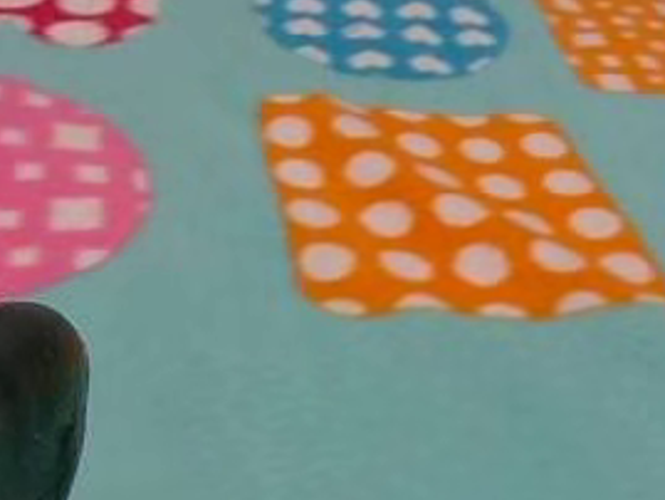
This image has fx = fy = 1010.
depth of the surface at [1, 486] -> 7.8 cm
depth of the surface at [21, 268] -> 32.4 cm
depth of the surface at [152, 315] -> 31.6 cm
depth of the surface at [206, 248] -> 34.6 cm
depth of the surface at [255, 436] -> 28.0 cm
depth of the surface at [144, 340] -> 30.6 cm
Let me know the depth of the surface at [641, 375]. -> 32.2 cm
